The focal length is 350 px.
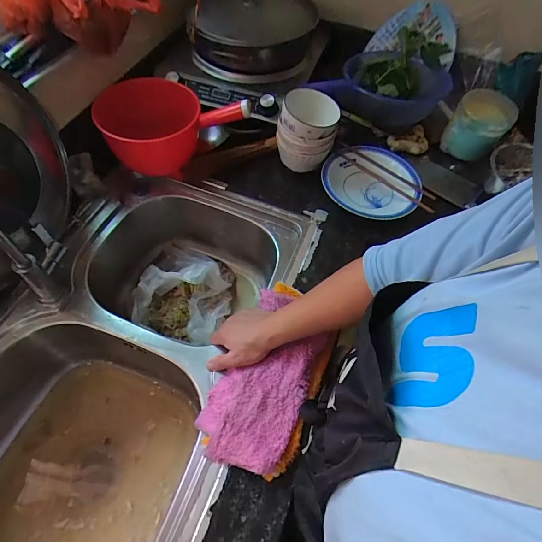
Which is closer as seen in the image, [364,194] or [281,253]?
[281,253]

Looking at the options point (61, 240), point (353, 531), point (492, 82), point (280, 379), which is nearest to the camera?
point (353, 531)

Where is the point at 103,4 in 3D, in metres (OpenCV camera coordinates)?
(-0.283, -0.448, 0.576)

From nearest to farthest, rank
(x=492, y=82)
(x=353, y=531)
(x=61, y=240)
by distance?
(x=353, y=531), (x=61, y=240), (x=492, y=82)

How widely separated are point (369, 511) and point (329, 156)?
26.28 inches

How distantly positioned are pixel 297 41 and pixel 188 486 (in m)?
0.832

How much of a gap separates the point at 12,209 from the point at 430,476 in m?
0.559

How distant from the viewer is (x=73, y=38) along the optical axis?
59.0 cm

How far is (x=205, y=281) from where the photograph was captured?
0.719 meters

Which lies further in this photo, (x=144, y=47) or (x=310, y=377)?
(x=144, y=47)

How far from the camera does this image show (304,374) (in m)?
0.504

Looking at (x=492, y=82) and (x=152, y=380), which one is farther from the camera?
(x=492, y=82)

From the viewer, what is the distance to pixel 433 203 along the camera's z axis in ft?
2.298

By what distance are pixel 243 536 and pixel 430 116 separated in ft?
2.877

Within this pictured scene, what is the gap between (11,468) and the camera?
0.590 metres

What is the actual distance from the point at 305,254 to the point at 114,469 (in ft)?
1.678

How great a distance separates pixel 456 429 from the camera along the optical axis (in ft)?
0.657

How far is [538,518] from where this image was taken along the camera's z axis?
146 mm

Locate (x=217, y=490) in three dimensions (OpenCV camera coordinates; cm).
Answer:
(-6.9, 28.1, 44.8)

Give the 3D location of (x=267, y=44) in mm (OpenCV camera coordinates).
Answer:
(-8, -470, 716)

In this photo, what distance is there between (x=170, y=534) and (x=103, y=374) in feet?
1.125

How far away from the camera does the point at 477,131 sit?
0.775 m

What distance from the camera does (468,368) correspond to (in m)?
0.225
